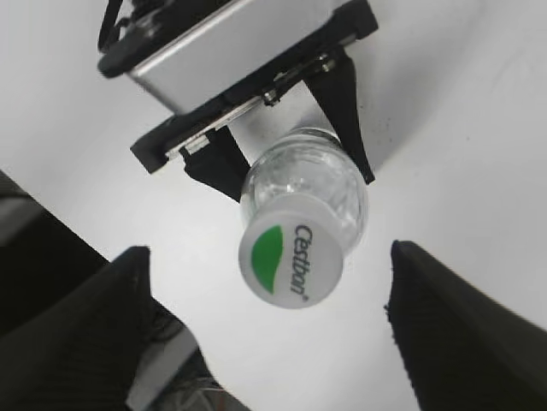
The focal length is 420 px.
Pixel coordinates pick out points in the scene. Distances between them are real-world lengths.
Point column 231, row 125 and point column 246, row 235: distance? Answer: Roughly 184 mm.
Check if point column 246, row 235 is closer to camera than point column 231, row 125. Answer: Yep.
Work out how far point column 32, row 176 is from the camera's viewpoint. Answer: Roughly 332 mm.
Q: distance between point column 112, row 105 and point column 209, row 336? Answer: Roughly 193 mm.
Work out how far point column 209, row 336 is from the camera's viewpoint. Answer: Roughly 338 mm.
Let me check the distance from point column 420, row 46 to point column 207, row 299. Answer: Roughly 236 mm.
